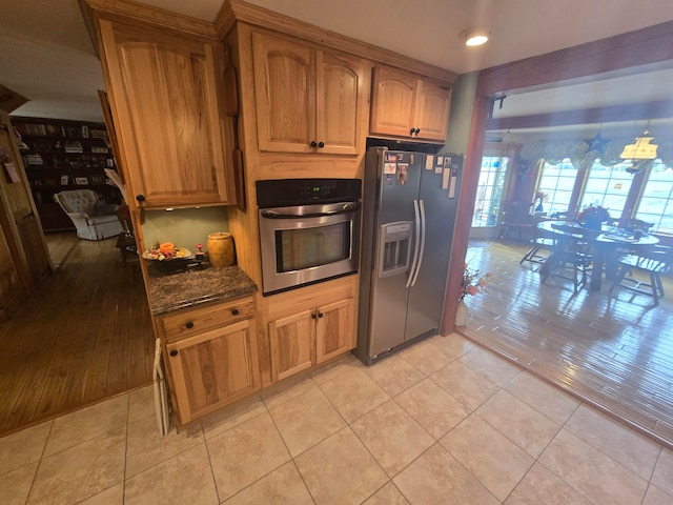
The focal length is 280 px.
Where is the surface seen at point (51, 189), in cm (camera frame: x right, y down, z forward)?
(-638, -140, 623)

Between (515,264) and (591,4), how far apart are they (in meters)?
4.45

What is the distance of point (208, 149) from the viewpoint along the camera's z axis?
1.64 metres

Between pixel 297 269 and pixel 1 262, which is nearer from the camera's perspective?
pixel 297 269

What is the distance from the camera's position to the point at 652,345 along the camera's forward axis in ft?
8.87

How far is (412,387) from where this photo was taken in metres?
2.13

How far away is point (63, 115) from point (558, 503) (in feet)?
28.0

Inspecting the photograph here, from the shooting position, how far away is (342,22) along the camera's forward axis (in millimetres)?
1483

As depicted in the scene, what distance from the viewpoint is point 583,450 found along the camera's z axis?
65.9 inches

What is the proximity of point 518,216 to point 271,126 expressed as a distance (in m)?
6.91

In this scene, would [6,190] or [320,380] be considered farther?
[6,190]

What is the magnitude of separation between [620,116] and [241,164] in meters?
4.66

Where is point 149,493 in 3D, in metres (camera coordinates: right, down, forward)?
(-0.94, 1.22, 1.41)

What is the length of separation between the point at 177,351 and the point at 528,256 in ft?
18.5

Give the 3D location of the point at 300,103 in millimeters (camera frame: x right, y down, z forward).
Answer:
(-210, -863, 1615)

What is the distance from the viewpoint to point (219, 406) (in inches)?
70.8

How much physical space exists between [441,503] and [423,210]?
1727 millimetres

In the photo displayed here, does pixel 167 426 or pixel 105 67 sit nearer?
pixel 105 67

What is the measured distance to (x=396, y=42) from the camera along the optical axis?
1702 mm

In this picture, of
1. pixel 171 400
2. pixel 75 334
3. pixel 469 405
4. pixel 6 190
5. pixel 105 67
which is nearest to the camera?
pixel 105 67

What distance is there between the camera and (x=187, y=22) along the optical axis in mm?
1433

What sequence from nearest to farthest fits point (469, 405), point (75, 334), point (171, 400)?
1. point (171, 400)
2. point (469, 405)
3. point (75, 334)

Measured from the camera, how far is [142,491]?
1417 mm
